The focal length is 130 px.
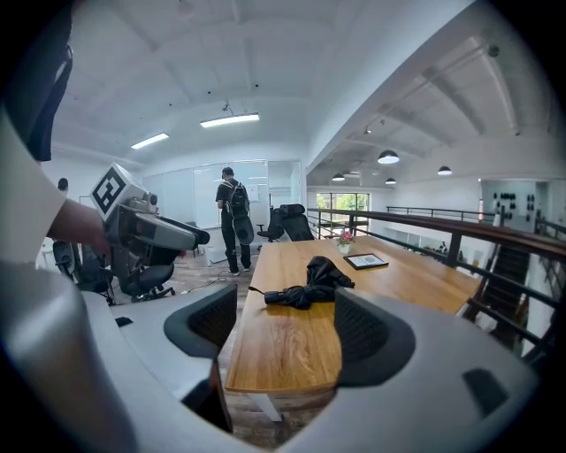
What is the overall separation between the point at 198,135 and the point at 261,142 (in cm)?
189.9

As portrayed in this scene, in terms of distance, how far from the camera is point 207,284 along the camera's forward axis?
175.7 cm

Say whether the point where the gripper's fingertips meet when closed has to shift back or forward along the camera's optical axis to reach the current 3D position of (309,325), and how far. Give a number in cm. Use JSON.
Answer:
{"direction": "forward", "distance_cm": 20.4}

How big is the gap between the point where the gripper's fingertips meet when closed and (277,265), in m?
0.612

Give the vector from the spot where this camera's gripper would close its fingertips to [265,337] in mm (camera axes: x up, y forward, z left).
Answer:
(-233, 170, 40)

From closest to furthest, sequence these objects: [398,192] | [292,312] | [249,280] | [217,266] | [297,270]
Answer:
[292,312] < [297,270] < [249,280] < [217,266] < [398,192]

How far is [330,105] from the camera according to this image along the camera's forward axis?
1.700 meters

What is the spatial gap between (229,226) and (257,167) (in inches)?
88.10

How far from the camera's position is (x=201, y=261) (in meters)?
2.625

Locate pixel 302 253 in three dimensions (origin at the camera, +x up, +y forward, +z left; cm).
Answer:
(-19.1, 85.3, -11.6)

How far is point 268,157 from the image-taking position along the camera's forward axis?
3416 mm

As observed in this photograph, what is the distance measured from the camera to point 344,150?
4633 millimetres

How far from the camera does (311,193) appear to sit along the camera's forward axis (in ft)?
18.696

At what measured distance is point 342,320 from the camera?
0.072 meters

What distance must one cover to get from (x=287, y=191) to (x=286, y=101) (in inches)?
97.71

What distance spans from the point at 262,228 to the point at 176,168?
324.4 cm

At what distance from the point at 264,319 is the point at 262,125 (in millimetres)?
4146

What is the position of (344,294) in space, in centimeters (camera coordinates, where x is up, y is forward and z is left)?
(-4.4, 7.4, -3.8)

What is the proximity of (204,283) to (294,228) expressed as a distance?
1.606 m

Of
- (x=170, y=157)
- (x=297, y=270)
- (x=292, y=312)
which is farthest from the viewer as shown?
(x=170, y=157)

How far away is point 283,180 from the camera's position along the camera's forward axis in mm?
4028

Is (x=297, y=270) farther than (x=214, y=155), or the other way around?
(x=214, y=155)

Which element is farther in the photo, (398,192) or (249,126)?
(398,192)

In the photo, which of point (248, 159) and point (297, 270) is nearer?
point (297, 270)

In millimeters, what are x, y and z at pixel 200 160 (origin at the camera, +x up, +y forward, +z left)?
(1835, 3276, 2420)

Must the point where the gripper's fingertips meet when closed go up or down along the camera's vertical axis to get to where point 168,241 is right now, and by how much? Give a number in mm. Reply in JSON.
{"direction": "up", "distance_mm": 32}

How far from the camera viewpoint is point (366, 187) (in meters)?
5.464
